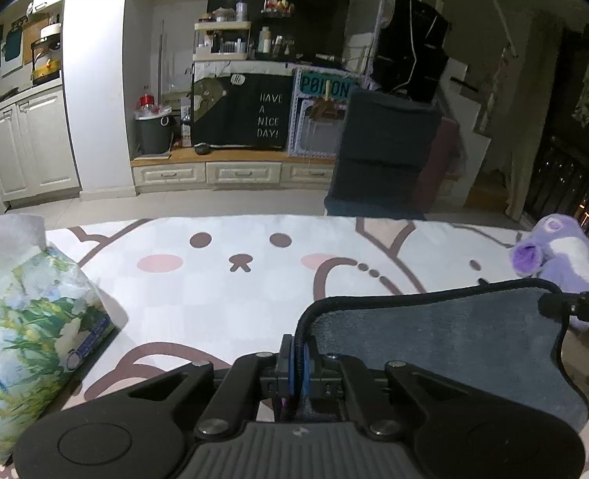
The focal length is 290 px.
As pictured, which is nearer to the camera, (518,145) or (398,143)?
(398,143)

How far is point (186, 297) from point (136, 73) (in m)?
1.869

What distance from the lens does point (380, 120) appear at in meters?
0.873

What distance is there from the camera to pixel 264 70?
1503mm

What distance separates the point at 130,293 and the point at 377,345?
215 mm

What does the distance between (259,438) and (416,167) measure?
1133 millimetres

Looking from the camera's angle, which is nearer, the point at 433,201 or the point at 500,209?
the point at 433,201

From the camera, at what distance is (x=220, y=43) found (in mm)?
1398

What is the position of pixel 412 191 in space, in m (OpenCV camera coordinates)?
(0.472, -0.203, 1.100)

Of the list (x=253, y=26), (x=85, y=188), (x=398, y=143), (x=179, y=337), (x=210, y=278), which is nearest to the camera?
(x=179, y=337)

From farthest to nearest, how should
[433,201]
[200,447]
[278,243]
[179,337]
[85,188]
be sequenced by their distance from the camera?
[433,201], [85,188], [278,243], [179,337], [200,447]

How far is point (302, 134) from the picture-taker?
1726 millimetres

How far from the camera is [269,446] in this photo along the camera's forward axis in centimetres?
5.0

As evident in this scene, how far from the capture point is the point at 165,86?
174.0cm

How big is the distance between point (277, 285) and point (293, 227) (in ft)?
0.302

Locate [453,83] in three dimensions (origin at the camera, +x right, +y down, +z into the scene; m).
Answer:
(1.042, -1.086, 1.544)

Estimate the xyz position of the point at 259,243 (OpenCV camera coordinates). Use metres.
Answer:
(-0.037, 0.004, 0.308)

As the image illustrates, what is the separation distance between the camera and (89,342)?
171 mm

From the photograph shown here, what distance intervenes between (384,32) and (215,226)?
1655 mm

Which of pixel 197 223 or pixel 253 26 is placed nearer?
pixel 197 223

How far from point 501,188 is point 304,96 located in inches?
82.78

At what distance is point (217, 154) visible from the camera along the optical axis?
1747mm

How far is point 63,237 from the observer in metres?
0.281
